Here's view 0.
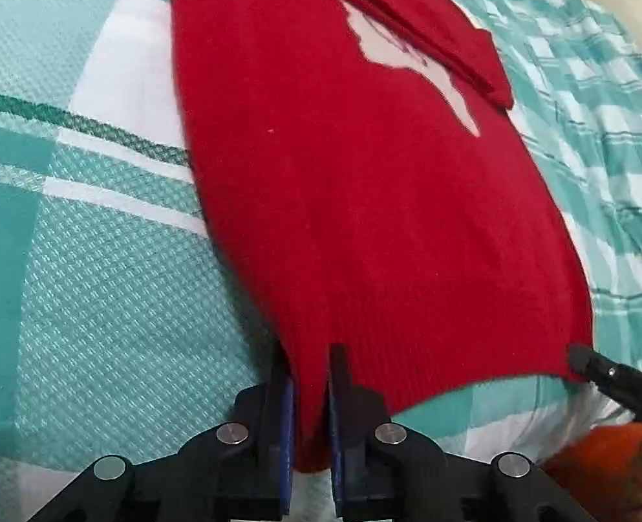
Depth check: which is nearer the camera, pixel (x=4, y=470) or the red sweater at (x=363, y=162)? pixel (x=4, y=470)
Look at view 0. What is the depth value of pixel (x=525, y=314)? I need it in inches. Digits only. 8.1
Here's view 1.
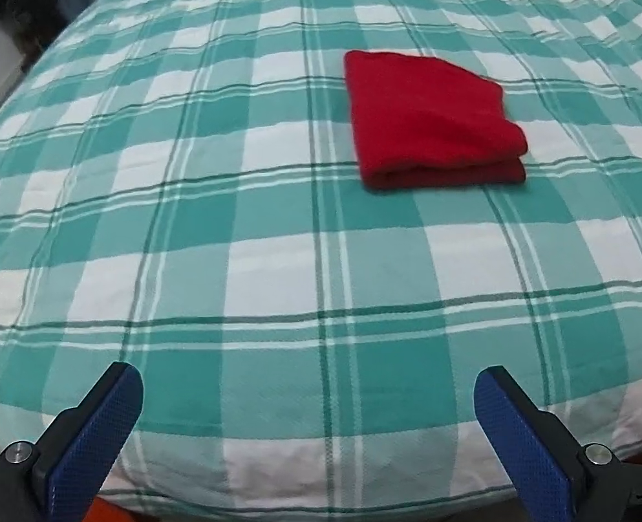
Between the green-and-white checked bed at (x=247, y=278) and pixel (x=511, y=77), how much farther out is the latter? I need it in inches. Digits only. 6.2
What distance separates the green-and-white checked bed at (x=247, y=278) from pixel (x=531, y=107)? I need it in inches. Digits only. 16.8
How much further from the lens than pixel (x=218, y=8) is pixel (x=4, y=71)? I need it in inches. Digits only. 37.7
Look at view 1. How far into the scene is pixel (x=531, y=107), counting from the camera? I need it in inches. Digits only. 17.8
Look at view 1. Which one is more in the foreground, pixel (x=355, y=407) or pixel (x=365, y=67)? pixel (x=355, y=407)
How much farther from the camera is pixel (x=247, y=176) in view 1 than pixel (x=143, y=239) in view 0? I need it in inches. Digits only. 11.9
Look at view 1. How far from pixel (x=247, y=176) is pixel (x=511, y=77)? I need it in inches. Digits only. 15.9
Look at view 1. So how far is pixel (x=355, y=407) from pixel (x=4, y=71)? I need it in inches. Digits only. 104.1
